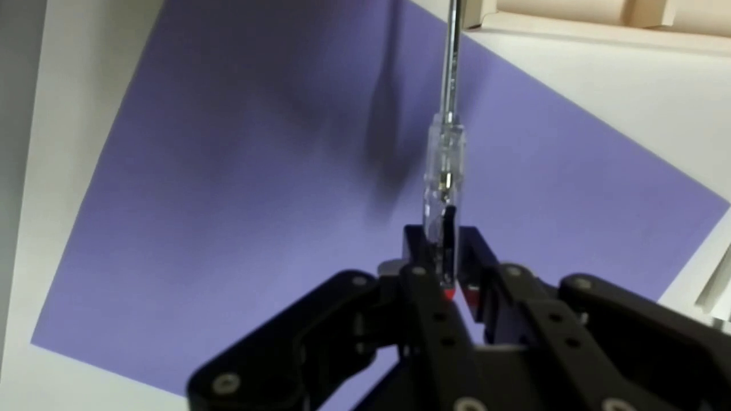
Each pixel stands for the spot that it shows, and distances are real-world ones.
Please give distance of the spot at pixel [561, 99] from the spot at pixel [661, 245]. 117 mm
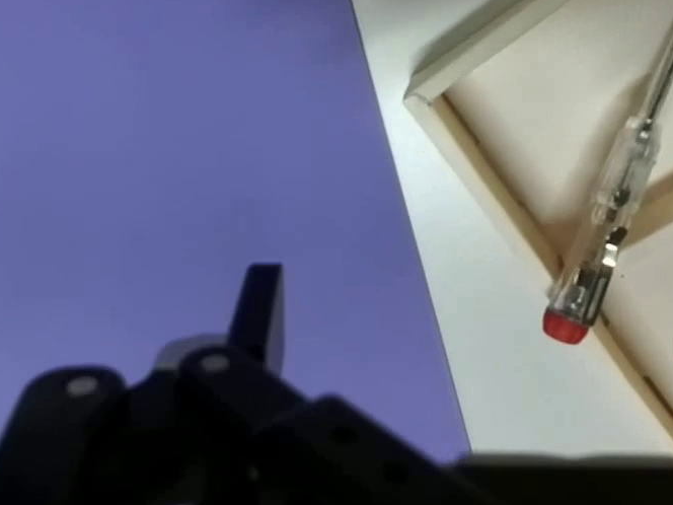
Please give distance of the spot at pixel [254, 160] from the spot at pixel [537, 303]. 123 mm
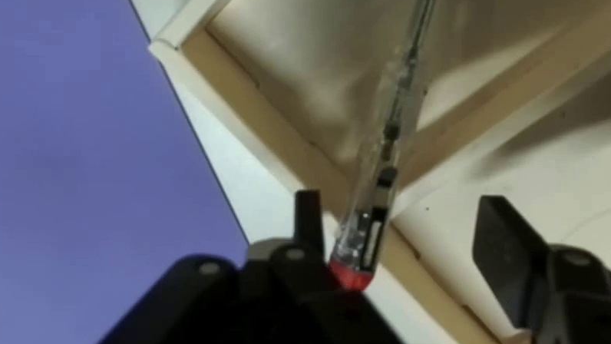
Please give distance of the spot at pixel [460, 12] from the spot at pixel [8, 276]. 222 mm
